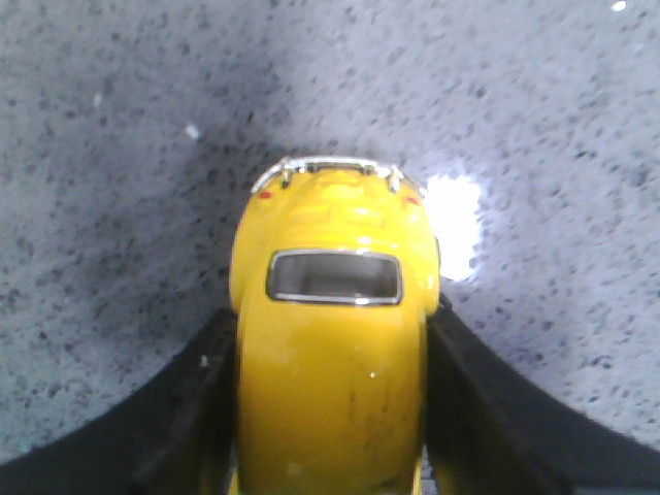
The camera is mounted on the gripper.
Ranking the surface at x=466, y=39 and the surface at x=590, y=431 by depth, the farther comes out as the surface at x=466, y=39.
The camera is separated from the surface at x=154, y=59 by 12.1cm.
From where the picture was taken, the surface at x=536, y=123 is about 12.4cm away.
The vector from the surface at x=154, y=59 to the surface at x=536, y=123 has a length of 9.3cm.
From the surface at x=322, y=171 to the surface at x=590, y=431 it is 6.6cm.
